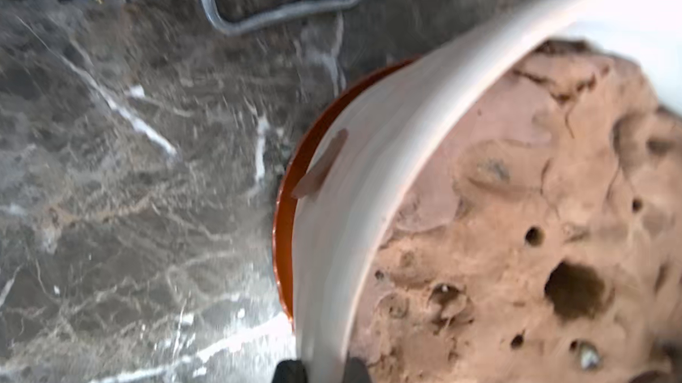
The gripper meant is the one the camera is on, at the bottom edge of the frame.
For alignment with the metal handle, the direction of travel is left.
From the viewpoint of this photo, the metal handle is 24.0 cm away.
